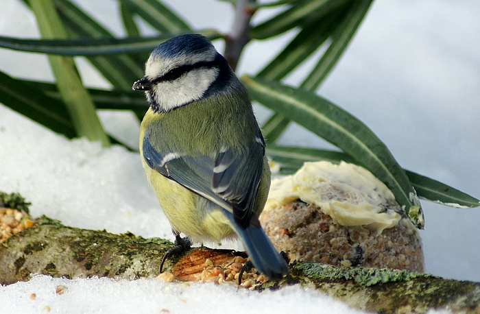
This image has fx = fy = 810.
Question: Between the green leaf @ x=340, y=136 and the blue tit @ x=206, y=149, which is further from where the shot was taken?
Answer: green leaf

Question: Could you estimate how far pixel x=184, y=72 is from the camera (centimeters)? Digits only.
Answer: 29.7

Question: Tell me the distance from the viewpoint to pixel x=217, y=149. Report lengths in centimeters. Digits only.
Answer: 27.9

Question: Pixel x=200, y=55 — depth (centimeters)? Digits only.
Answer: 29.8

